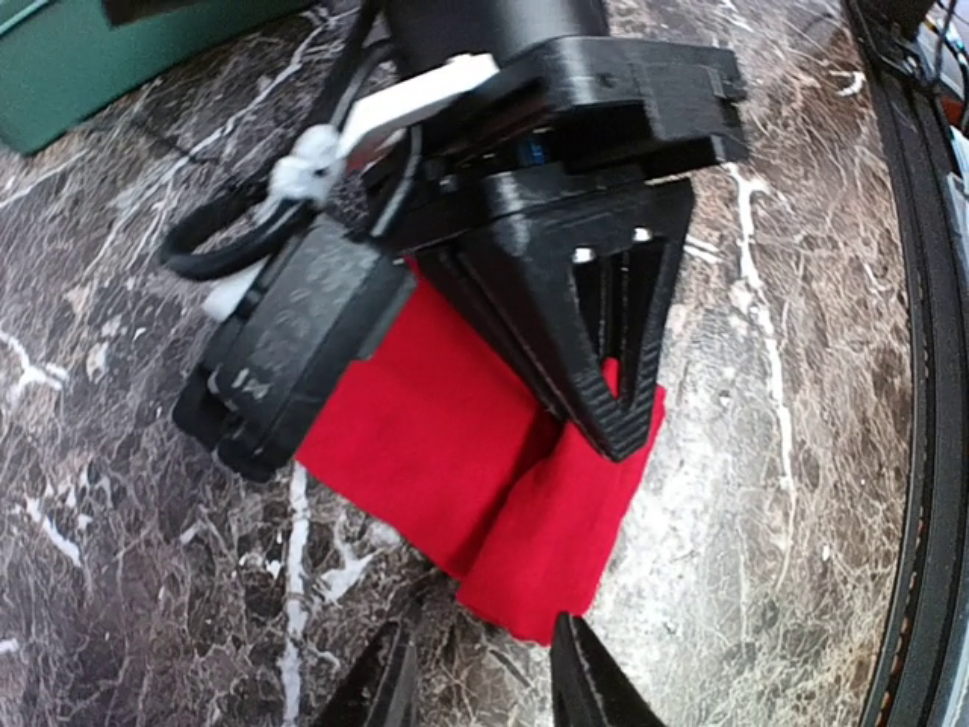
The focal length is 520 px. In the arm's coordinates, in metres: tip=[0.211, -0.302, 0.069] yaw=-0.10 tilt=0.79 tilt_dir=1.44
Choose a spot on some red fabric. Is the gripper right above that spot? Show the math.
Red fabric: pixel (432, 438)
Where the gripper would land: (477, 616)
Gap right in the image ~ -0.012 m
Gap up in the image ~ 0.052 m
Image right, in the arm's axes = (cos(yaw), sin(yaw)) = (cos(-0.10), sin(-0.10)) = (0.995, -0.100)
Image up, in the arm's axes = (-sin(yaw), cos(yaw)) = (0.100, 0.995)
Move = gap right * image right + gap up * image up = -0.012 * (0.995, -0.100) + 0.052 * (0.100, 0.995) = (-0.007, 0.053) m
Goal = tip + move = (0.211, -0.302) + (-0.007, 0.053) = (0.204, -0.249) m
Length of the move = sqrt((-0.007)**2 + 0.053**2) = 0.053 m
Lined up (within 0.02 m)? 0.053 >= 0.02, so no
